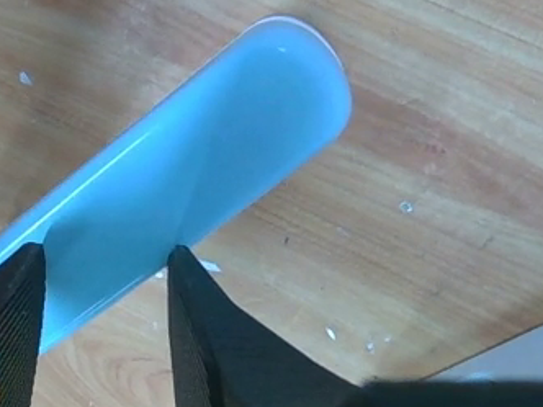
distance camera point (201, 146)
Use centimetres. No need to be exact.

about 14 cm

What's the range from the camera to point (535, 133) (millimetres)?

about 176 mm

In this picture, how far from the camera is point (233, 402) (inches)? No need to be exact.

about 3 in

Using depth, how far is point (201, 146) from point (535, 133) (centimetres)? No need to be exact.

about 8 cm

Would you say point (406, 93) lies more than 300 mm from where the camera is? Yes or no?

no

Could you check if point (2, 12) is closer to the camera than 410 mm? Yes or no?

yes

